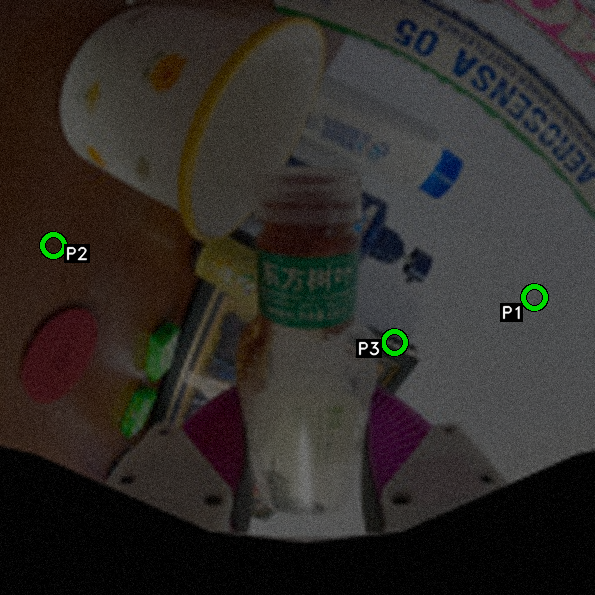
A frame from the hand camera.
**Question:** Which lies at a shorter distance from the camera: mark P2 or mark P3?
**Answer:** Mark P2.

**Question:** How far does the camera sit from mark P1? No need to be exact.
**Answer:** 433 mm.

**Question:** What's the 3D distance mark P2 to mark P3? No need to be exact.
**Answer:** 431 mm.

